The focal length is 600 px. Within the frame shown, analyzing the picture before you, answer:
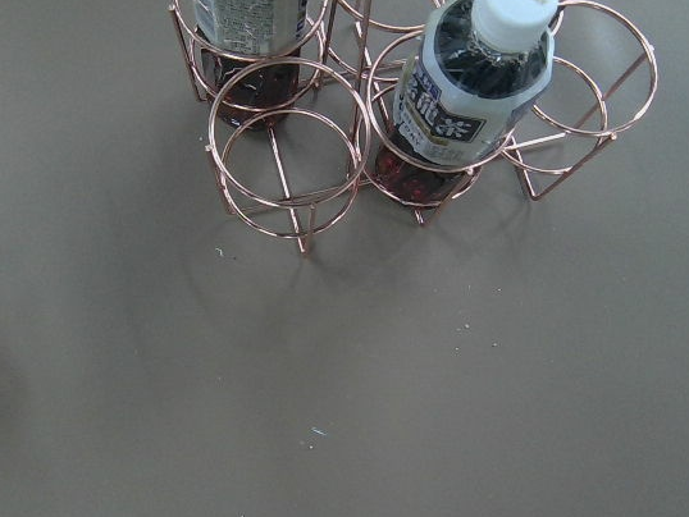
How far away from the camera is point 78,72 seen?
0.429m

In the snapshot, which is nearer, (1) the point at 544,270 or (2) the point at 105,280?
(2) the point at 105,280

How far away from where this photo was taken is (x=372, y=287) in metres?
0.413

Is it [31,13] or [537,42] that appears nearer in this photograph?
[537,42]

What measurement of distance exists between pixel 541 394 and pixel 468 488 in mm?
81

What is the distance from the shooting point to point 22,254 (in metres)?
0.395

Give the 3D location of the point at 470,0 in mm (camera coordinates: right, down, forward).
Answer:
(54, -111, 260)

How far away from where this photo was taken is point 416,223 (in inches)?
16.84

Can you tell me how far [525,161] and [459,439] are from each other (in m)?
0.209

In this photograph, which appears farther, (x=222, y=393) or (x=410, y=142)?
(x=222, y=393)

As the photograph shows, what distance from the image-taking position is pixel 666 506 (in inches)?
15.62

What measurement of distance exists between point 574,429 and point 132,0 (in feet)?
1.448

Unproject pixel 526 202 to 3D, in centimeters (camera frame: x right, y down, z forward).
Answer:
(13.4, -4.1, 44.0)

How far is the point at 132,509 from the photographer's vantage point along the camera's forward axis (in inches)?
14.34

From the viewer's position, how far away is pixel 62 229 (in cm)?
40.1

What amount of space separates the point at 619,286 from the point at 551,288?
51mm

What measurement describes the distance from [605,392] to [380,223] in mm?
195

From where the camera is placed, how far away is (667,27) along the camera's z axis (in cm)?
48.7

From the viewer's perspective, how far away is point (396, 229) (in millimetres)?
425

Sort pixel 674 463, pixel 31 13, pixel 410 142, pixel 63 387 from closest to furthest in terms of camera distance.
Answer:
pixel 410 142 → pixel 63 387 → pixel 674 463 → pixel 31 13

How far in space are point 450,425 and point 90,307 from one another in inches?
9.90

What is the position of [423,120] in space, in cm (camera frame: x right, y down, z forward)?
(3.9, -6.8, 29.5)

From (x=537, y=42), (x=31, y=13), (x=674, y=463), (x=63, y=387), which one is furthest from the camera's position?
(x=31, y=13)
